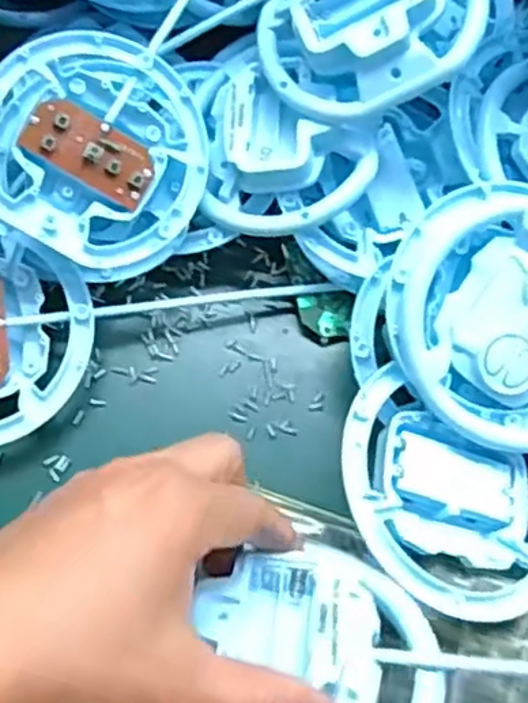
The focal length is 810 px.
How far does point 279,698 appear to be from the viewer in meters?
0.244

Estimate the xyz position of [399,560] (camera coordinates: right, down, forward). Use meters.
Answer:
(0.051, 0.078, 0.324)

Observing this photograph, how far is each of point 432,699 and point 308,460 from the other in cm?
12.6

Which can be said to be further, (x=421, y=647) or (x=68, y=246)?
(x=68, y=246)

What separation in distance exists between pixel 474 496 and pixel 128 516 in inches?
6.60

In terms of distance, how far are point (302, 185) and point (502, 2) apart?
0.501 feet

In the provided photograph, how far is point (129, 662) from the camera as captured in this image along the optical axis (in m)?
0.232

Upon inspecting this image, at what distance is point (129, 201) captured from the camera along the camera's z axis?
367 millimetres

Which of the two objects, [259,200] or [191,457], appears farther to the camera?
[259,200]

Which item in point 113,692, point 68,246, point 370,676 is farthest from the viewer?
point 68,246

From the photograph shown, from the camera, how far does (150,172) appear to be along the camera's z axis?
1.200 ft

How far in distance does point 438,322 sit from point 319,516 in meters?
0.096

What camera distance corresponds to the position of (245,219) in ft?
1.255

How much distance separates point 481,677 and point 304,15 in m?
0.282

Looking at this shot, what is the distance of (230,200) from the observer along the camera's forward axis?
15.06 inches

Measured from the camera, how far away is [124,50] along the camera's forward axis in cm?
35.9

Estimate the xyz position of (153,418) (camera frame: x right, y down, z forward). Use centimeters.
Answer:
(-5.2, 3.1, 38.5)

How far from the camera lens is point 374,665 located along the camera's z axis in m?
0.278

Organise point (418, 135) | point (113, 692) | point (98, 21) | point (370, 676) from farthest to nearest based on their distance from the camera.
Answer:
1. point (98, 21)
2. point (418, 135)
3. point (370, 676)
4. point (113, 692)

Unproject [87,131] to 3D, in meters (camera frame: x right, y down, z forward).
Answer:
(-0.080, -0.100, 0.356)

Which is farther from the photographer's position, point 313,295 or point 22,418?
point 313,295

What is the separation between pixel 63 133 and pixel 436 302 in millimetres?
180

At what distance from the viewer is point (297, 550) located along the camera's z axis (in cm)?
31.4
